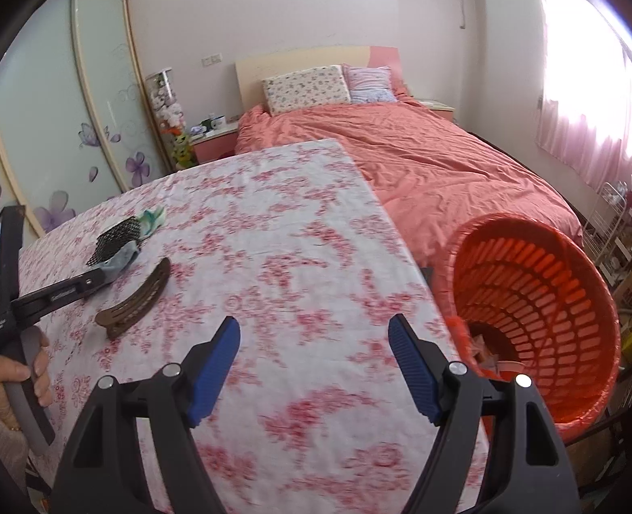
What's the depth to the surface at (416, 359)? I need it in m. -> 0.075 metres
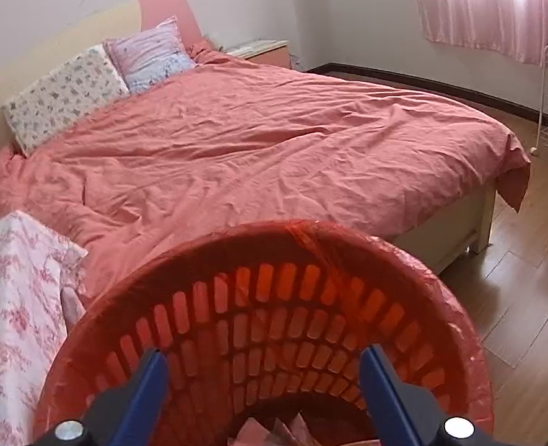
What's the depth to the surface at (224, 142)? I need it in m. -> 1.095 metres
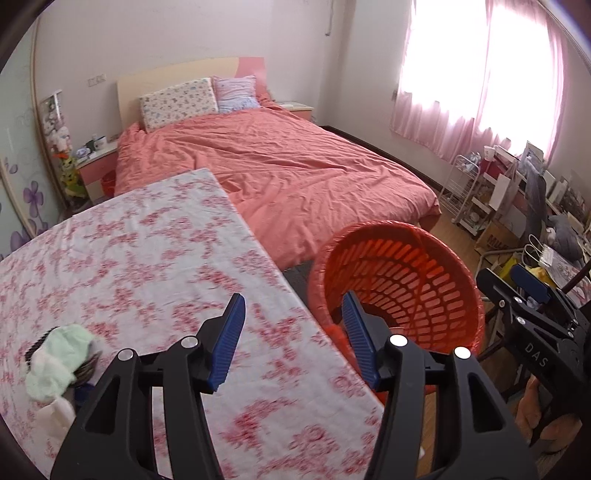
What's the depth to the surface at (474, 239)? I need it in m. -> 1.542 metres
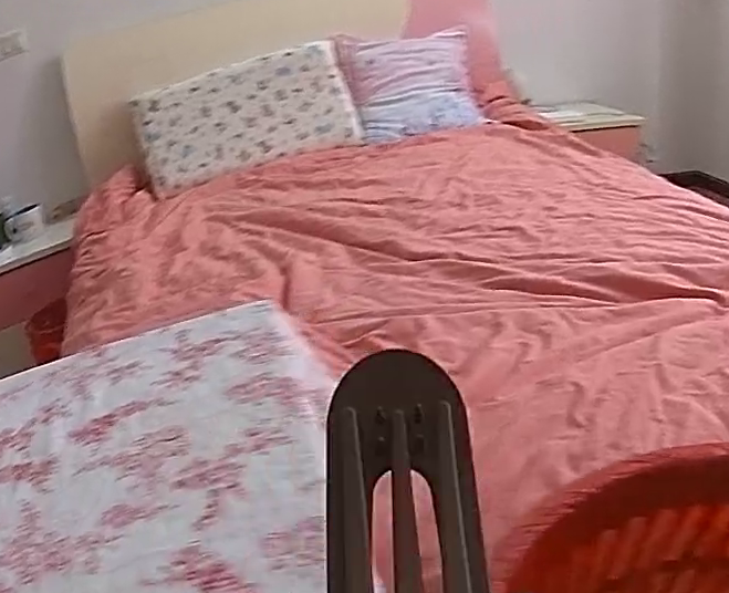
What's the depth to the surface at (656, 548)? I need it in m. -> 0.335 metres
